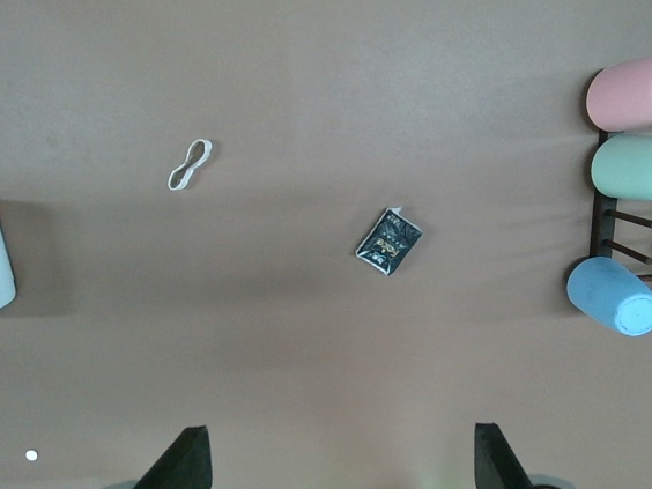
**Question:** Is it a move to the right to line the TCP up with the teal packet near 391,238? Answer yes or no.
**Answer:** Yes

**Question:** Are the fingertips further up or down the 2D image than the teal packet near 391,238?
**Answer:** Down

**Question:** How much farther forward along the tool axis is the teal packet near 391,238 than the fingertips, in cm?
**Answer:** 42.2

